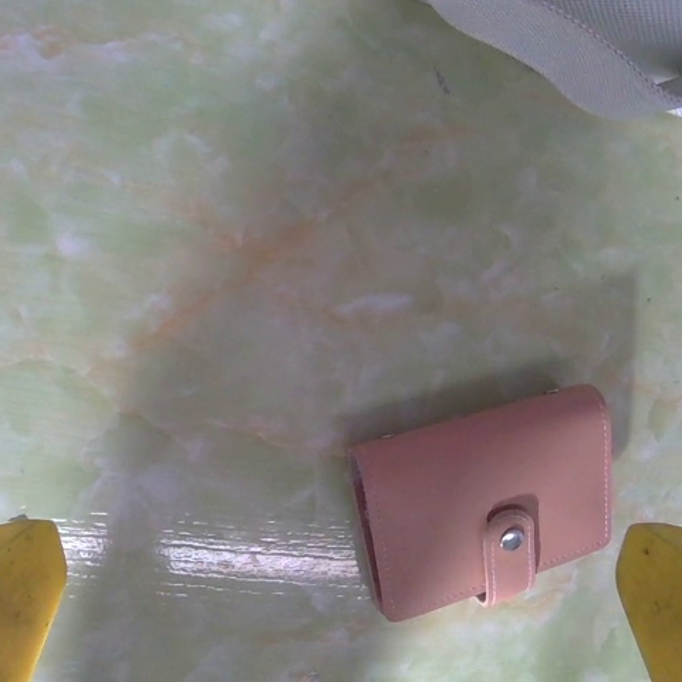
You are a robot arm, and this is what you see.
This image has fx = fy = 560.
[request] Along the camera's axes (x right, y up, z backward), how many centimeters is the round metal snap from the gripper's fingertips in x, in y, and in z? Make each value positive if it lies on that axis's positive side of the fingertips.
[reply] (6.7, -4.7, -11.8)
